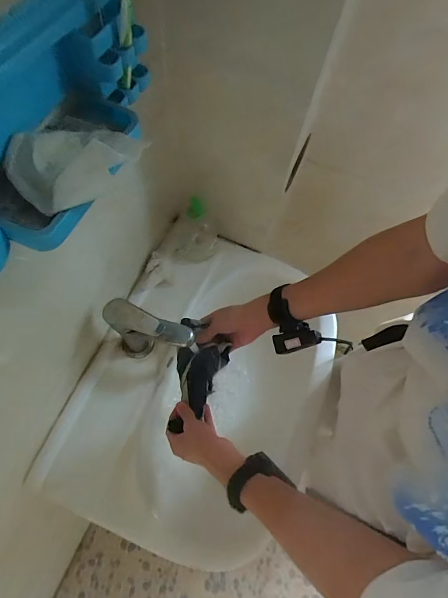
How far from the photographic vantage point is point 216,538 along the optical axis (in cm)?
58.5

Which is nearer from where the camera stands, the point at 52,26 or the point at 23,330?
the point at 52,26

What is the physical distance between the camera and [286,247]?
1016 mm

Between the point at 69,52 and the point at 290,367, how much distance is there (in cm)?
61.0

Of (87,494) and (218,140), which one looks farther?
(218,140)

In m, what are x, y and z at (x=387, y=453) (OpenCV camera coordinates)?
(0.170, 0.160, 0.385)

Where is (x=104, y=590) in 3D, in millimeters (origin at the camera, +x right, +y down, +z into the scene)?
(-370, 899, 1154)

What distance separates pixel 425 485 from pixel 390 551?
7.8cm

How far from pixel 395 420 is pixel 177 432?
0.329 meters

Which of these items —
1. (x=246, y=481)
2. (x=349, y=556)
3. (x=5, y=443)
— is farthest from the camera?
(x=5, y=443)

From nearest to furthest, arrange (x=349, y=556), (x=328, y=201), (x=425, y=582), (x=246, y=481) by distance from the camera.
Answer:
(x=425, y=582)
(x=349, y=556)
(x=246, y=481)
(x=328, y=201)

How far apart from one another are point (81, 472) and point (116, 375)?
161mm

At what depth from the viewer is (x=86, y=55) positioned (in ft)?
0.966

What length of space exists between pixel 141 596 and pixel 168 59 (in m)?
1.437

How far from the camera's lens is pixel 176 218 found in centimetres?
79.4

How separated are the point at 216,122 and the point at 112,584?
4.341 ft

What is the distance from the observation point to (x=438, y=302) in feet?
1.194

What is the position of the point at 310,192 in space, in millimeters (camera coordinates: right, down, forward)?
(211, -260, 882)

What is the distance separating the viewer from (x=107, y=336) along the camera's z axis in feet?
2.221

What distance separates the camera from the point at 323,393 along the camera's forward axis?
0.690 metres

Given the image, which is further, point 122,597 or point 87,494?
point 122,597

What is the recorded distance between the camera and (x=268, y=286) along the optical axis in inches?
31.61

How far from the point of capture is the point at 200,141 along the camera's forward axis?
651mm
